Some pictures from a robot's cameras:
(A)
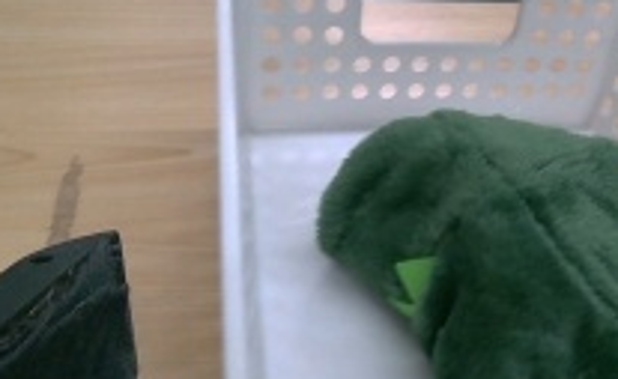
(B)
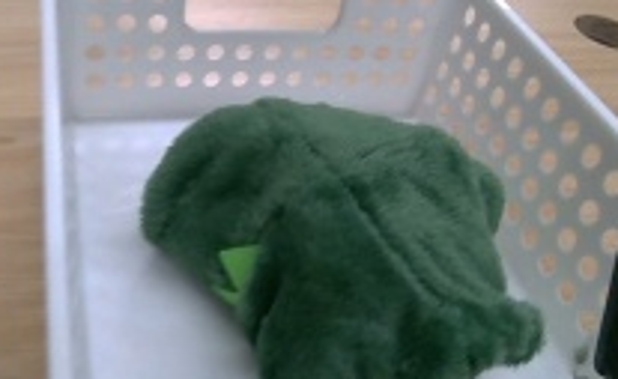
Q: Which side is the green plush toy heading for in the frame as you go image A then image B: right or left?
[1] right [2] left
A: 2
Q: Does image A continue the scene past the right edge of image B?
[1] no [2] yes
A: 1
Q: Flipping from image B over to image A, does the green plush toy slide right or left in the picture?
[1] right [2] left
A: 1
